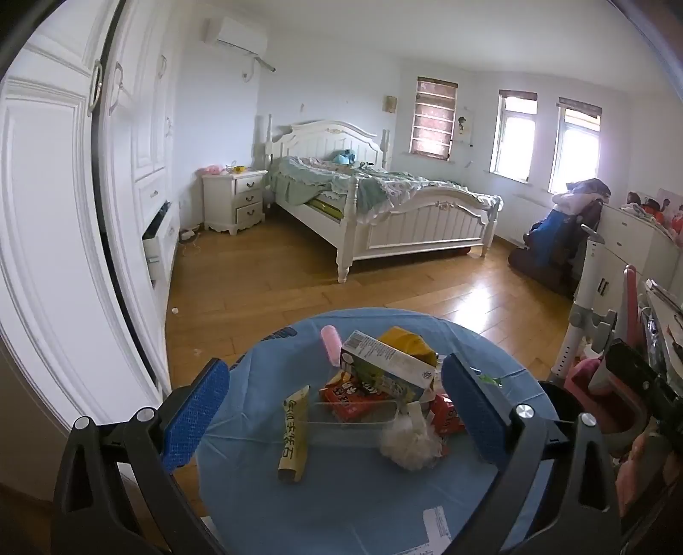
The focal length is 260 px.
Q: Quick one: depth of the spot at column 380, row 113? I need it in feet.
A: 11.4 feet
Q: Please report the distance between the lens and the spot at column 292, row 109. I need it in feet.
A: 9.5 feet
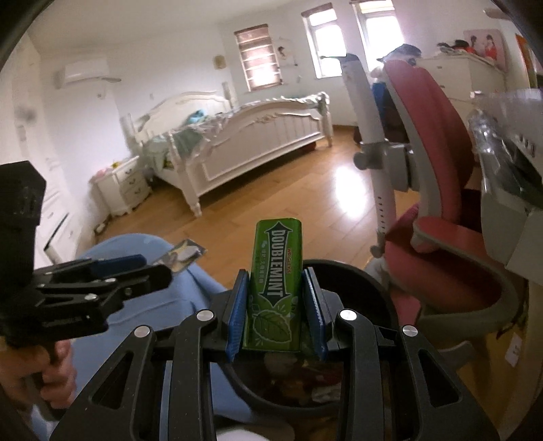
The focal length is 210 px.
Q: Quick one: depth of the spot at column 225, row 61? I need it in feet.
A: 10.2 feet
Q: Please report the distance between the lens and the spot at column 194, row 239. I need it in feet.
A: 4.6 feet
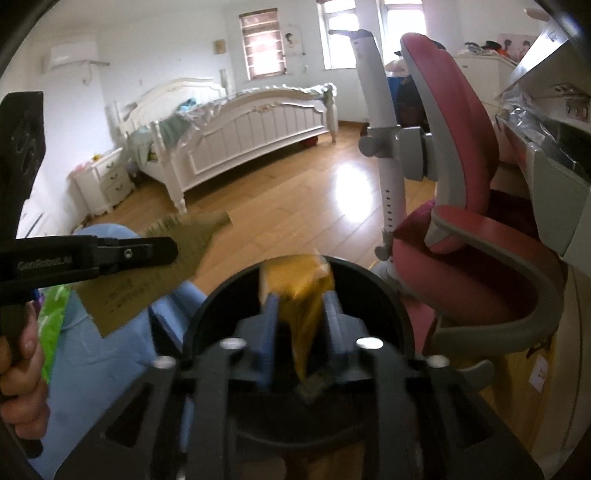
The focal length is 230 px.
Q: Quick one: depth of the spot at column 322, row 245? I need it in feet.
A: 3.6 feet
Q: Please report the distance between the lens and the spot at column 265, row 68. I need it in feet.
A: 10.2 feet
